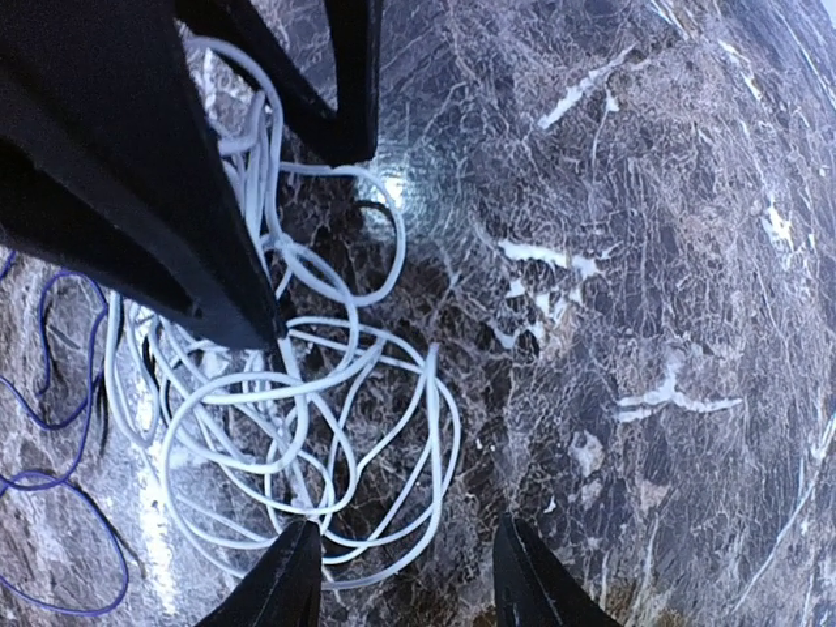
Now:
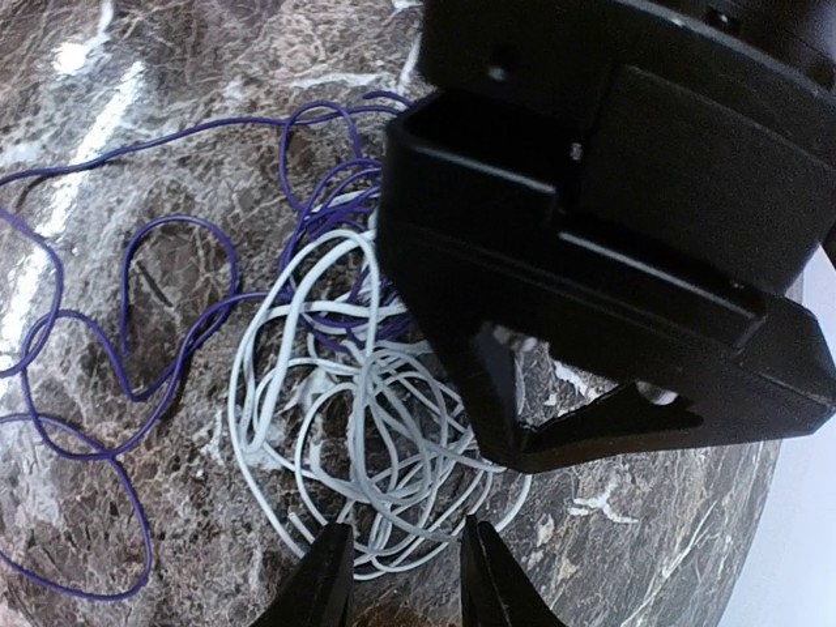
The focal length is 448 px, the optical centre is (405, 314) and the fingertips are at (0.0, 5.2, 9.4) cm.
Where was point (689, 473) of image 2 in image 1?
[794, 315]
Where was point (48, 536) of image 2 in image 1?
[62, 573]
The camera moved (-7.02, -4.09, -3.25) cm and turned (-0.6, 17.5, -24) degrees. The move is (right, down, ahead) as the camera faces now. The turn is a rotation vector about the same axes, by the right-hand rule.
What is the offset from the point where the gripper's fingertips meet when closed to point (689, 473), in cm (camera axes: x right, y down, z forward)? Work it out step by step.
In image 1: (794, 315)
Lens distortion: too large to triangulate
Depth ~ 24.8 cm
Right of the camera ~ 19.1 cm
Down from the camera ~ 10.7 cm
From the fingertips = (right, down, depth) - fingertips = (19.1, 10.7, 24.8) - (0.0, 5.2, 9.4) = (19.1, 5.5, 15.4) cm
Between the fingers? no
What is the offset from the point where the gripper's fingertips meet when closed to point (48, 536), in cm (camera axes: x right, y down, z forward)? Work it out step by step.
In image 1: (62, 573)
Lens distortion: too large to triangulate
Depth ~ 9.8 cm
Right of the camera ~ -11.2 cm
Down from the camera ~ 7.0 cm
From the fingertips = (right, down, depth) - fingertips = (-11.2, 7.0, 9.8) - (0.0, 5.2, 9.4) = (-11.2, 1.8, 0.4) cm
Between the fingers? no
